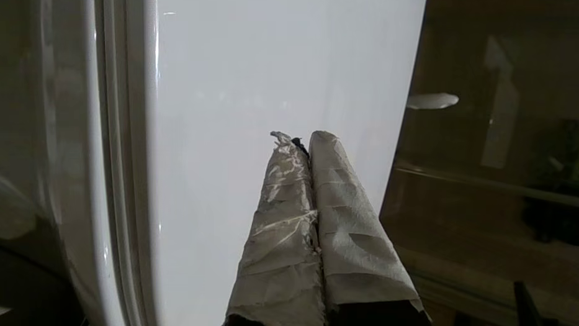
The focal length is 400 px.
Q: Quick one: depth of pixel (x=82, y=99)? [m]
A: 0.221 m
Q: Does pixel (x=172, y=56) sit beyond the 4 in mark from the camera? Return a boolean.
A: true
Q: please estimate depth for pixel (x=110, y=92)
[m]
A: 0.215 m
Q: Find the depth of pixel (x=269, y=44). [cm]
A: 29.4 cm
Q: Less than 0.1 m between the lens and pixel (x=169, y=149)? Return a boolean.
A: false
